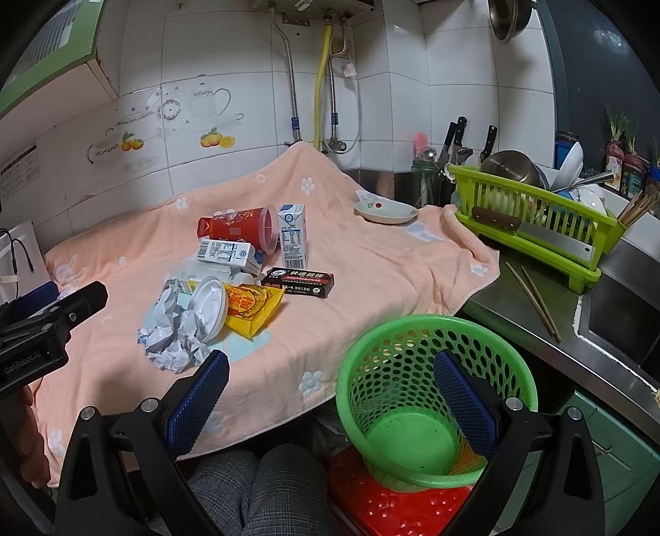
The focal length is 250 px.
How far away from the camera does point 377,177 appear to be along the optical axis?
2.712 feet

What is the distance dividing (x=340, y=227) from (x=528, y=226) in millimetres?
436

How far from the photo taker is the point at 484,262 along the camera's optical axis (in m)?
0.437

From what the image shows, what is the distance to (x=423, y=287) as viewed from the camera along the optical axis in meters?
0.395

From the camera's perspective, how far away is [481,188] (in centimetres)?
46.4

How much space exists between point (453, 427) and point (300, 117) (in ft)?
2.967

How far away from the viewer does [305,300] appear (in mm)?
373

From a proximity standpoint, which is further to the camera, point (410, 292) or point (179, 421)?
point (410, 292)

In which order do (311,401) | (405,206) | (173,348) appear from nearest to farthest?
(173,348), (311,401), (405,206)

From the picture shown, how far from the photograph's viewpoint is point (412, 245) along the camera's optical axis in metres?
0.520

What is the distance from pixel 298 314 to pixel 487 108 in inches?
33.91

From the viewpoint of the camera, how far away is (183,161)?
54.3 centimetres

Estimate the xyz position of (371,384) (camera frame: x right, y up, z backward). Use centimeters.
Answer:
(6.9, -16.7, -38.3)

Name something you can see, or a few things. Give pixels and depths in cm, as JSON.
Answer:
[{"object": "paper wad", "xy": [170, 330], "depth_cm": 26.5}, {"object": "green basket", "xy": [412, 338], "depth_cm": 39.1}]

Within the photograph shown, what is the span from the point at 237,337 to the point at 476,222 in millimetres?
535

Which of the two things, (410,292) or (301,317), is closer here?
(301,317)

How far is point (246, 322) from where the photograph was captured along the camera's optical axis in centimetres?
30.2

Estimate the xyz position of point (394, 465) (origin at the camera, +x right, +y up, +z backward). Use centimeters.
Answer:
(6.2, -17.5, -18.9)
